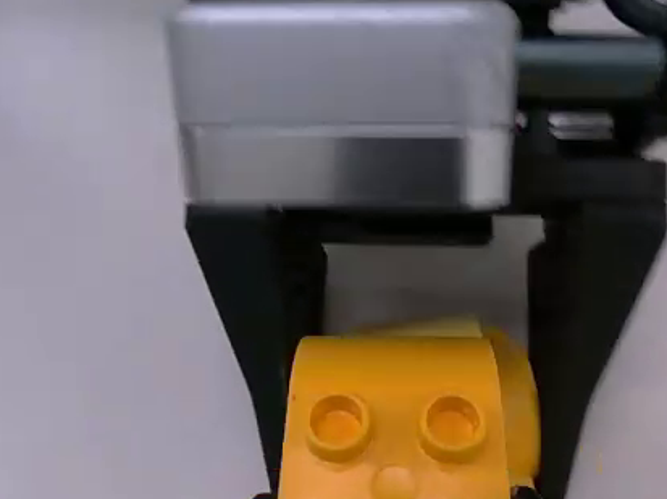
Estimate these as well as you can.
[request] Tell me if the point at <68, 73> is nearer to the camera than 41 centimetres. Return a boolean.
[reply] true
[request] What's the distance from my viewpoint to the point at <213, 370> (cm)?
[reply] That's 19.4 centimetres.
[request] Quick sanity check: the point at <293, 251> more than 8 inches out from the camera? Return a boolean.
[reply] false
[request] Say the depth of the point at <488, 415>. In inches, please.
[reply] It's about 3.5 inches away.
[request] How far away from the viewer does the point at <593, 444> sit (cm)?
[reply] The camera is 16.8 centimetres from the point at <593, 444>.
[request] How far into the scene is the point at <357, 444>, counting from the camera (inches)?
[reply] Maybe 3.4 inches.
